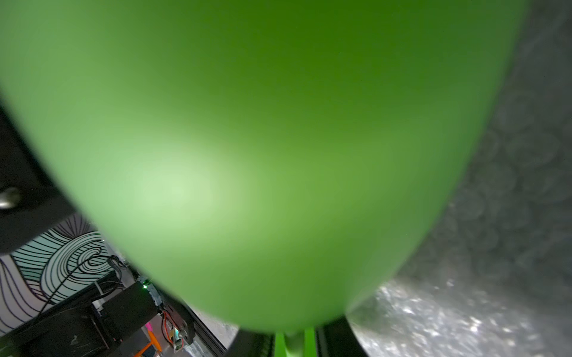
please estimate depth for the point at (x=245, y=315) 6.4 centimeters
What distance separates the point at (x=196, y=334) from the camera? 30.4 centimeters
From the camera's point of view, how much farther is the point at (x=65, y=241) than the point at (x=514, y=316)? 41.4 centimeters
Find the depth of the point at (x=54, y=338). 25.7 centimeters
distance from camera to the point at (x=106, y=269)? 56.1 centimeters
